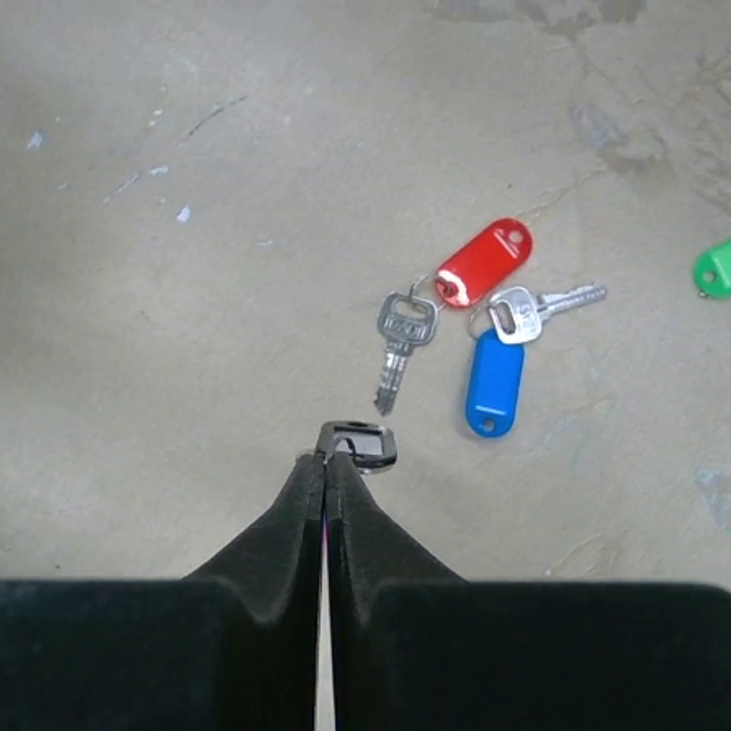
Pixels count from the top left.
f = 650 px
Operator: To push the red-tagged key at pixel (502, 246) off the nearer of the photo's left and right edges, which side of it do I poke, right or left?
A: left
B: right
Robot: A
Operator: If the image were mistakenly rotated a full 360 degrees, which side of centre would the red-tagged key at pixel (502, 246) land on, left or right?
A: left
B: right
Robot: B
